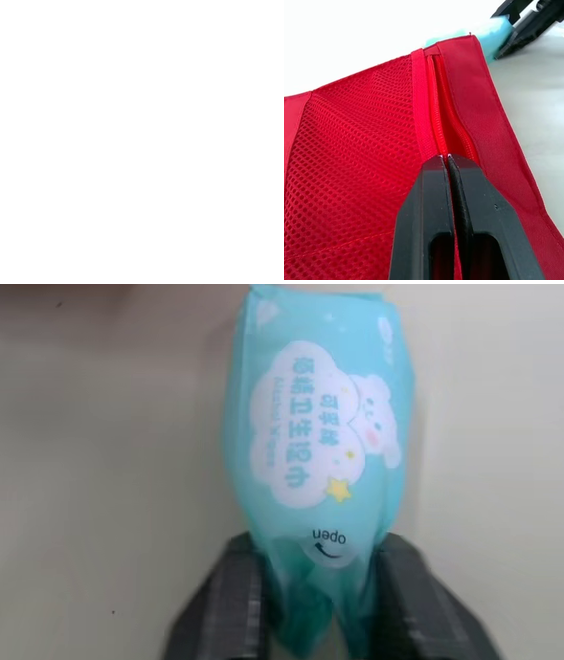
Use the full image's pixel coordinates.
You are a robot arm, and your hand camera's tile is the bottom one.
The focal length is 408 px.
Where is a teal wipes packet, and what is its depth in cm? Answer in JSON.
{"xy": [317, 456], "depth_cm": 8.1}
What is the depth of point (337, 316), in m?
0.098
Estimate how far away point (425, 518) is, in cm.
10.7
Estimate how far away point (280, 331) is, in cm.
9.5
